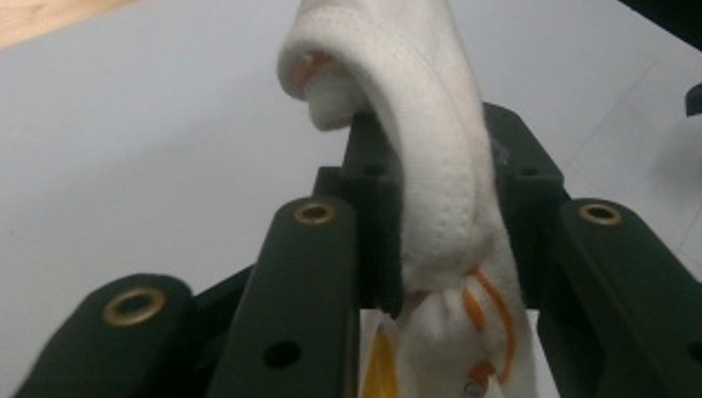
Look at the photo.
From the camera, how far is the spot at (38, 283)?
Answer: 23.6 cm
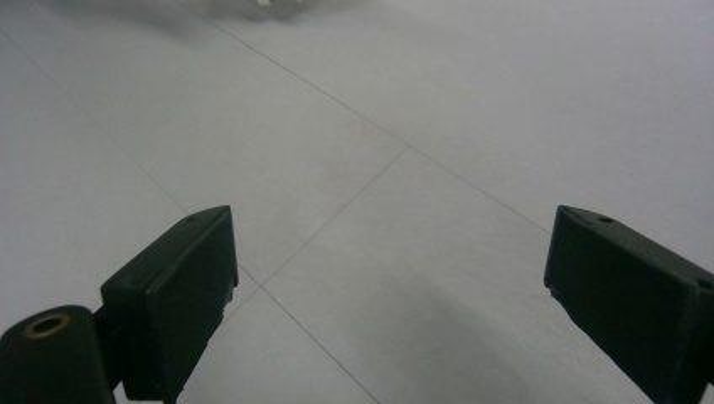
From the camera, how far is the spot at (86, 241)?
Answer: 15.2 cm
